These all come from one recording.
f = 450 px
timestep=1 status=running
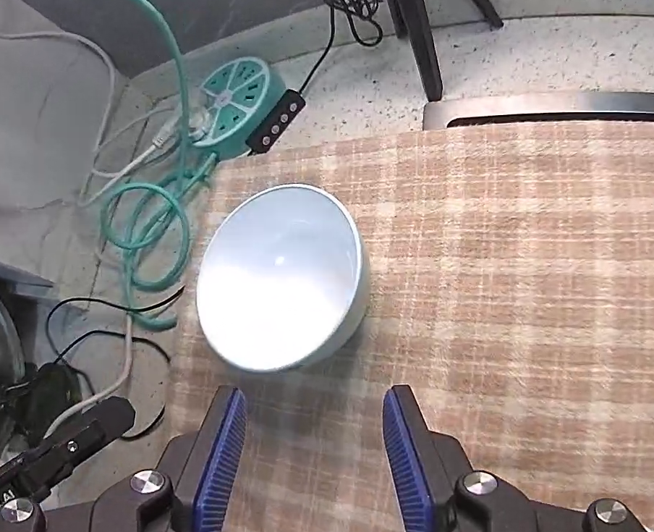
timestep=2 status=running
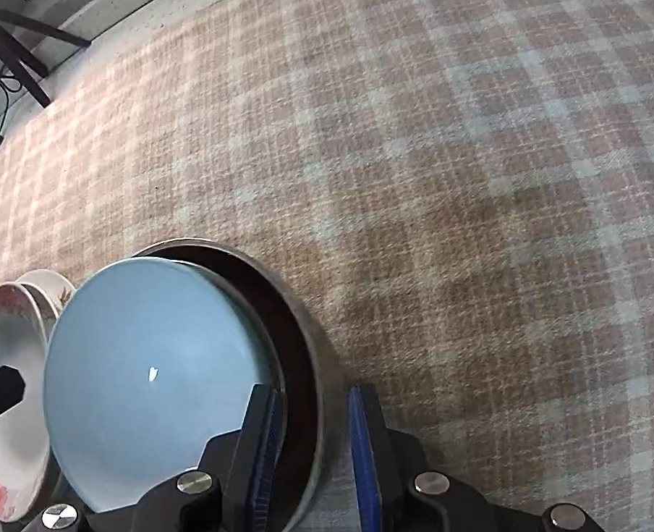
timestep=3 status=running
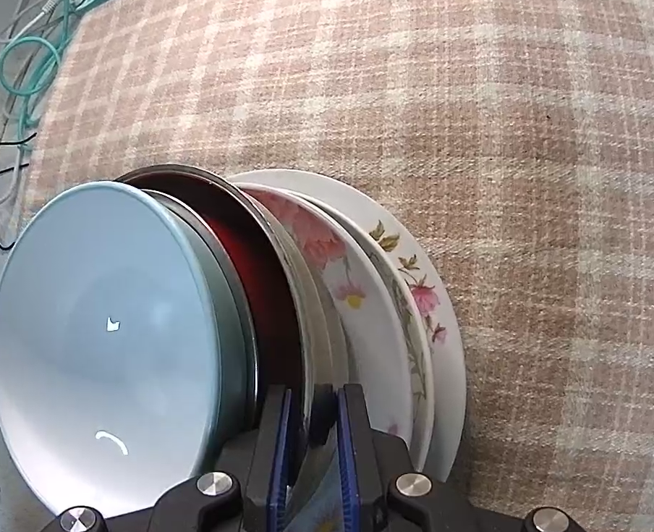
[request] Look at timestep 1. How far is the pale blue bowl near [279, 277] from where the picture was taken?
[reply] Roughly 11.1 inches
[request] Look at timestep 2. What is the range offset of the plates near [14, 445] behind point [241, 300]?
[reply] Roughly 5.0 inches
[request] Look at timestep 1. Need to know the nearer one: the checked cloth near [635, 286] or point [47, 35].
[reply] The checked cloth near [635, 286]
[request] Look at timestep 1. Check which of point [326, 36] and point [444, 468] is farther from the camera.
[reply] Point [326, 36]
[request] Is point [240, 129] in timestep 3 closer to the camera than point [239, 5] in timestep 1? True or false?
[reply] True
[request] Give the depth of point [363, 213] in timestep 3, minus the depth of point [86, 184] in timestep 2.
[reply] -6.1 inches
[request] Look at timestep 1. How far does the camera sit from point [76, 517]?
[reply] Roughly 2.4 inches
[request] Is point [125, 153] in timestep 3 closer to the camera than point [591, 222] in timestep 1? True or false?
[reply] False
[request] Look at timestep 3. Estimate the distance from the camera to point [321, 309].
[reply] Roughly 5.0 inches
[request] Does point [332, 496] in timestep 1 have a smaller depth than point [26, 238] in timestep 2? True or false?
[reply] True
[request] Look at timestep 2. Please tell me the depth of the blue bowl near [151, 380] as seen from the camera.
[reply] Roughly 5.5 inches
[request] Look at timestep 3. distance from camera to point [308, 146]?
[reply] Roughly 9.4 inches
